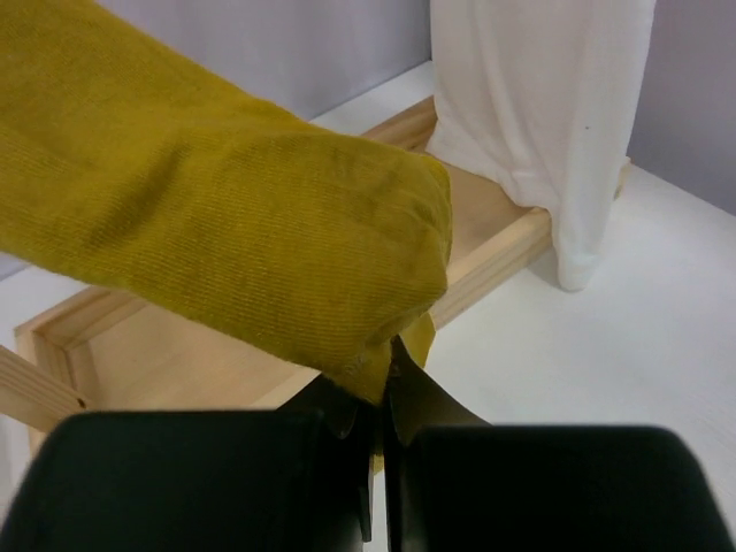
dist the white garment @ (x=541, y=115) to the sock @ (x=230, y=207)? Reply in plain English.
The straight-line distance between the white garment @ (x=541, y=115) and the sock @ (x=230, y=207) is 0.37 m.
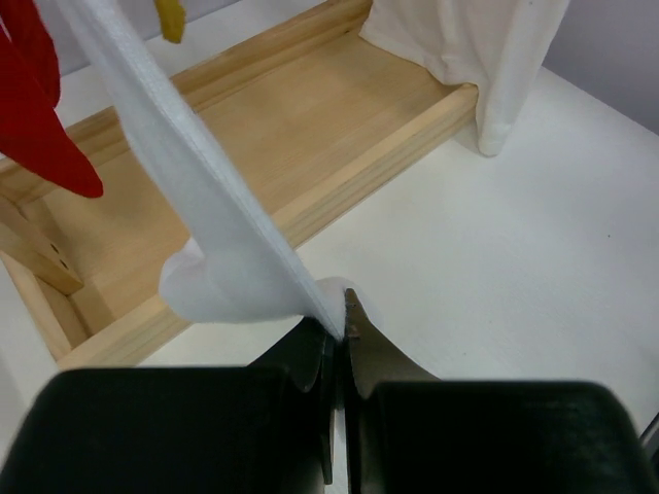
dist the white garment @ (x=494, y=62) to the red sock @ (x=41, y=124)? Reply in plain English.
The straight-line distance between the white garment @ (x=494, y=62) and the red sock @ (x=41, y=124) is 0.38 m.
